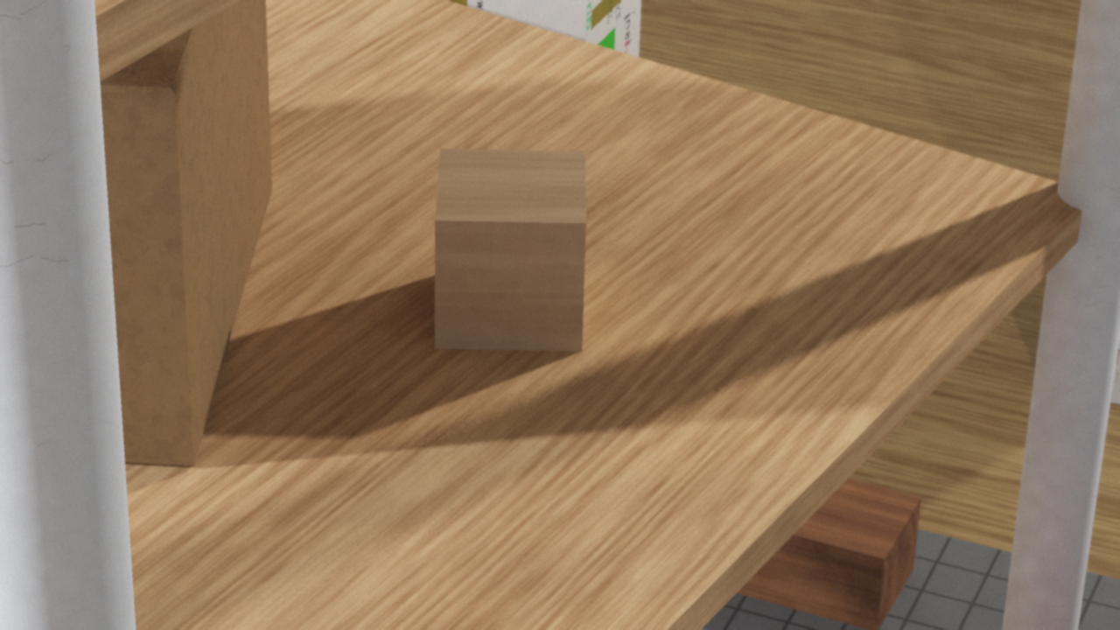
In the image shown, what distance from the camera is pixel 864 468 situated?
2.484 meters

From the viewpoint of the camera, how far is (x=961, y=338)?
1.995 feet

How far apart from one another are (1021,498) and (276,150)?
193mm

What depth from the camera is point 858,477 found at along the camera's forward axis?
2472mm

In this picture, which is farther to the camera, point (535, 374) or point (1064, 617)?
point (1064, 617)

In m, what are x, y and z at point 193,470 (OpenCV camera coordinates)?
(-0.069, 0.029, 0.559)

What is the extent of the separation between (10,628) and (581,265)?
0.831 ft

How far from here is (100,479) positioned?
13.37 inches

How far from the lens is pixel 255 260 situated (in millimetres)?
625

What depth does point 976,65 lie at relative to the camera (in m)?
3.132

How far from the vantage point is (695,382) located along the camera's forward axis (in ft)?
1.931

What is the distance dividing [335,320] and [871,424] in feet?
0.367

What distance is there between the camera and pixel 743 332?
1.985 feet

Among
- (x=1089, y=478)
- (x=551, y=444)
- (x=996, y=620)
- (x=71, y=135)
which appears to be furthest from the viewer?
(x=996, y=620)

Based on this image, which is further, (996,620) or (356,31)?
(996,620)

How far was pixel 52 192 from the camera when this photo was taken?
0.317 metres

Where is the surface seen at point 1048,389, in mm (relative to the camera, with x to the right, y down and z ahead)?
(112, 17, 678)

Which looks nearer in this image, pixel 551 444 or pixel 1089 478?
pixel 551 444

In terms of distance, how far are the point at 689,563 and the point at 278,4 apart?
247mm

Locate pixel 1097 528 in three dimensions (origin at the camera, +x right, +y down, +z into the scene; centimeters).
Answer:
(43.8, 17.4, 241.8)

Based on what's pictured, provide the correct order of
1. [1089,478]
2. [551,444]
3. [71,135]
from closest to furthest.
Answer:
[71,135] < [551,444] < [1089,478]

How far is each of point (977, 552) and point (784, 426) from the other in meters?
0.290

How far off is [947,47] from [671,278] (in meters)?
2.587
